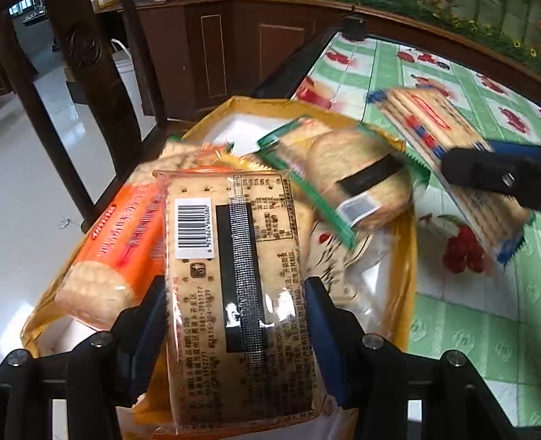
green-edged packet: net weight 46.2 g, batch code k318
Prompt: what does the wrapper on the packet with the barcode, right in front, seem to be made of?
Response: clear plastic film

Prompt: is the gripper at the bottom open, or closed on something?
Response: it's closed on a packet of brown biscuits.

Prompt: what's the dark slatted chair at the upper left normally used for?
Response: it's normally used for sitting on.

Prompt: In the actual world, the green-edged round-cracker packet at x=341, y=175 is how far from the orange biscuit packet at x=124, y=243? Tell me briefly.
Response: ~131 mm

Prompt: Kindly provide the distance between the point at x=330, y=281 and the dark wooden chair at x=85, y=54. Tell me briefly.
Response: Around 592 mm.

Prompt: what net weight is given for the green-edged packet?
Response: the net weight given is 46.2 g.

